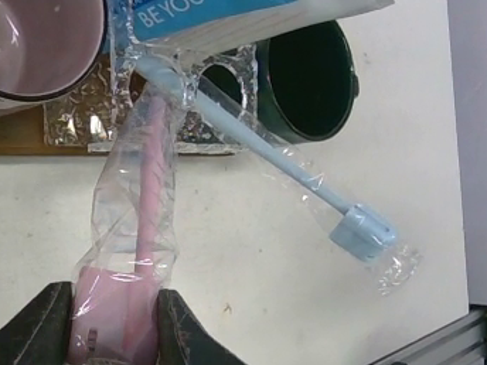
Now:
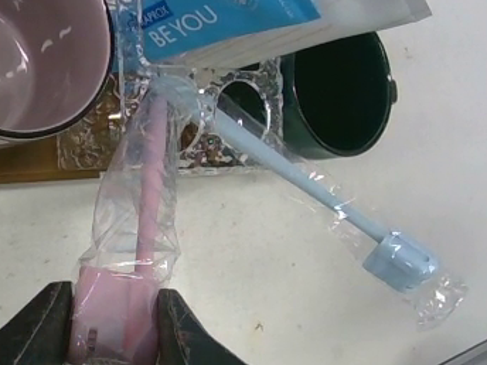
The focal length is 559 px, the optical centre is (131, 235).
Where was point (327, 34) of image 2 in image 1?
[301, 20]
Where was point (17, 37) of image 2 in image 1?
[10, 15]
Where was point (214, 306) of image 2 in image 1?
[186, 286]
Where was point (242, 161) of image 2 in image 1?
[221, 139]
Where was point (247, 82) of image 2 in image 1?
[225, 66]
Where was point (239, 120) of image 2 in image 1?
[218, 102]
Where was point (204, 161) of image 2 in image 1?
[186, 137]
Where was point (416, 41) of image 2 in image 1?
[374, 48]
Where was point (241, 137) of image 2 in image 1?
[220, 116]
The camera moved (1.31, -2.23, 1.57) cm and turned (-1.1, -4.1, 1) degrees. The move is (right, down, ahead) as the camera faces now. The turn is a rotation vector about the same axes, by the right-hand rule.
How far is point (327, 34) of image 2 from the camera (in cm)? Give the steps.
Match in image 1: (301, 20)
Lens distortion: small
Without the rotation = (301, 20) rotated by (1.1, 4.1, -1) degrees = (343, -1)
Parallax in y = -1 - 34 = -35 px
Pixels from centre = -1 - 235 = -236 px
Depth = (focal length · move down - pixels from centre · move ahead) / parallax = (559 · (-2.23) - (-236) · 1.57) / (-35) = (-1246.57 - (-370.52)) / (-35) = -876.05 / (-35) = 25.0 cm
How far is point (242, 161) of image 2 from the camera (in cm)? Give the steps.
Match in image 1: (221, 139)
Lens distortion: small
Without the rotation = (221, 139) rotated by (1.1, 4.1, -1) degrees = (261, 125)
Parallax in y = 125 - 161 = -36 px
Pixels from centre = 125 - 235 = -110 px
Depth = (focal length · move down - pixels from centre · move ahead) / parallax = (559 · (-2.23) - (-110) · 1.57) / (-36) = (-1246.57 - (-172.7)) / (-36) = -1073.87 / (-36) = 29.8 cm
